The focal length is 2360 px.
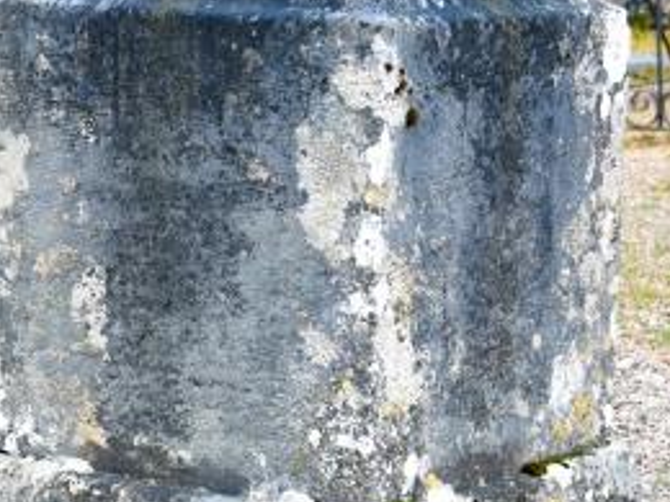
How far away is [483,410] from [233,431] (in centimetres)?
44

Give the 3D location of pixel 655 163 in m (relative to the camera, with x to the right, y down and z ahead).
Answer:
(1.56, -0.43, 11.51)

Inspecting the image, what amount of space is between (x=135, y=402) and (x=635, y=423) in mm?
2589

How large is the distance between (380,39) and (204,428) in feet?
2.31

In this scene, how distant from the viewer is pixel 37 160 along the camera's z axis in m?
3.95

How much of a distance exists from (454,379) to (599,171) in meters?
0.55

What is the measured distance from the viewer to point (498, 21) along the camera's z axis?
12.7ft

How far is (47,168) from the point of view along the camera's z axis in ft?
12.9

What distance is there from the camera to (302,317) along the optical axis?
370 cm

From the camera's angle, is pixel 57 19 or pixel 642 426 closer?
pixel 57 19

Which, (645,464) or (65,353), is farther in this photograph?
(645,464)

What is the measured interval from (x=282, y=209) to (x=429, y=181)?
24cm

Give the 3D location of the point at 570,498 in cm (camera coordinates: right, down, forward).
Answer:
(42, 44, 416)

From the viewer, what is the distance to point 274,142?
12.1 ft

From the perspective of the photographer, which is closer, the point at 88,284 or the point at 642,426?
the point at 88,284

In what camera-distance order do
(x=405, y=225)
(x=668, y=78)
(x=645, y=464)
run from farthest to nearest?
(x=668, y=78) > (x=645, y=464) > (x=405, y=225)

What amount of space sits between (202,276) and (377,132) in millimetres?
394

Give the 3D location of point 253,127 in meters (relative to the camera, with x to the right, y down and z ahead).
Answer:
(-0.13, -0.19, 3.71)

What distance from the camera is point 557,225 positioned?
407cm

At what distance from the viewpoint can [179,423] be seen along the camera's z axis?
12.6ft

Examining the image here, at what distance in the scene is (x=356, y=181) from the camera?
363 centimetres

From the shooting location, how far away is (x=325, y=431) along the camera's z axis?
3.70m

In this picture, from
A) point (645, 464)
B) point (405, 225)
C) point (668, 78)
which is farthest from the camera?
point (668, 78)
